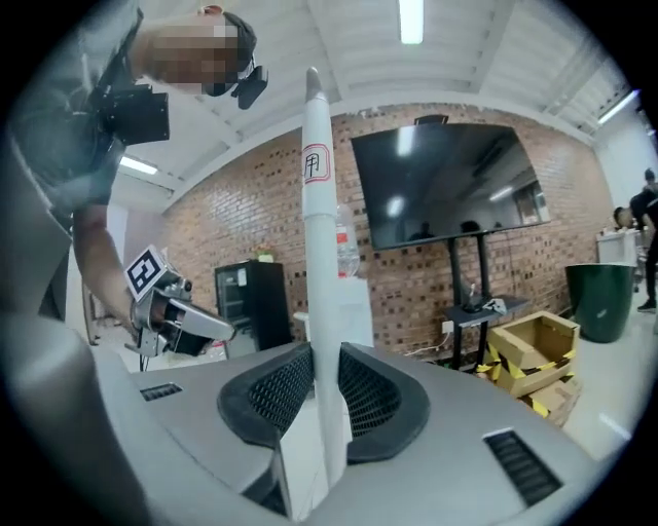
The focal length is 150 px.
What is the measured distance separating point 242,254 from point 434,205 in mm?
1856

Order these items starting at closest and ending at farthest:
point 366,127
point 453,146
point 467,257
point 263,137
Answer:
point 453,146 → point 467,257 → point 366,127 → point 263,137

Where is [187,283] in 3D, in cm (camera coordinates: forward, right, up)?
(20.0, -23.1, -3.6)

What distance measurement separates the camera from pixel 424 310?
1165 millimetres

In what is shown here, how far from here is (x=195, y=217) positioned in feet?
6.343

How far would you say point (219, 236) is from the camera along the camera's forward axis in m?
1.760

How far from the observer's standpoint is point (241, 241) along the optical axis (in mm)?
1654

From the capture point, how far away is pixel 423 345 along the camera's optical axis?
115.7 centimetres

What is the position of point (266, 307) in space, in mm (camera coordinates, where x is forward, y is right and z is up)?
(1146, -488, -371)

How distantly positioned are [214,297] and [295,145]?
7.131 ft

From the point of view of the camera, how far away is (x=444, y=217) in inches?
29.71

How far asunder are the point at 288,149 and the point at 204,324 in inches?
78.46

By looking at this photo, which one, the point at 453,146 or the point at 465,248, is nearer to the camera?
the point at 453,146

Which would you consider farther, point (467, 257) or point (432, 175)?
point (467, 257)

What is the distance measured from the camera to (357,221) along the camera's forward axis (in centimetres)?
133.2

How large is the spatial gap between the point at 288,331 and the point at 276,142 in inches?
86.88

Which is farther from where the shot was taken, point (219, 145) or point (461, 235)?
point (219, 145)

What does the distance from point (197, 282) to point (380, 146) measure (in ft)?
8.880

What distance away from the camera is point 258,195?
161.7cm

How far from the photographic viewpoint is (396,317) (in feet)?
4.014

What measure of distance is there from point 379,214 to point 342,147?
106.6cm

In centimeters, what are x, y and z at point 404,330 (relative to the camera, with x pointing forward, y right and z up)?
(120.4, 66.9, -60.9)

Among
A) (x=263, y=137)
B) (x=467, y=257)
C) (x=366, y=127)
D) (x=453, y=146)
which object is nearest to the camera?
(x=453, y=146)
